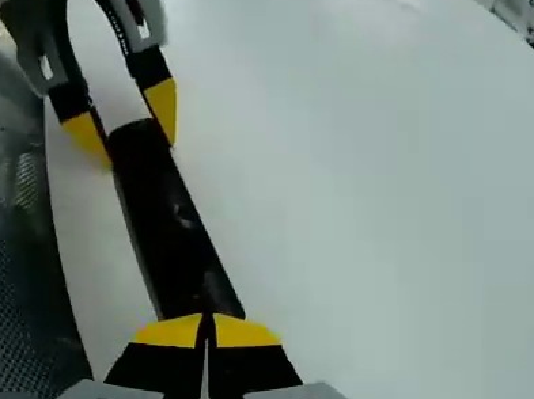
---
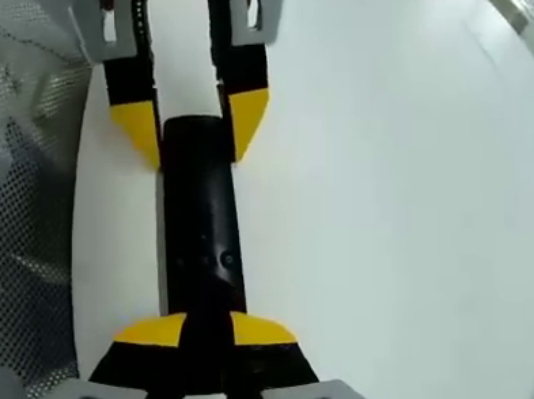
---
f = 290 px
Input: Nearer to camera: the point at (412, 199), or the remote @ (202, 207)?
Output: remote @ (202, 207)
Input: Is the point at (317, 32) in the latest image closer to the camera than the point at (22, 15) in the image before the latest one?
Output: No.
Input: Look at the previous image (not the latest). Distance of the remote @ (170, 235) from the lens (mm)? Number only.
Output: 142
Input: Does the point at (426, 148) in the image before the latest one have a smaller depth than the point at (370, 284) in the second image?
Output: No.
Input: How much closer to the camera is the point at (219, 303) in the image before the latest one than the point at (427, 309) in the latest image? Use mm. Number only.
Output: 40
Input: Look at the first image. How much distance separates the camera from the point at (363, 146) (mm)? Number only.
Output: 206
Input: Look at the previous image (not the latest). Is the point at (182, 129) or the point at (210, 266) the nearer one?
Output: point at (210, 266)
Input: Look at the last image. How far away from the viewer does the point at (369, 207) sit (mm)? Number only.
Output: 182
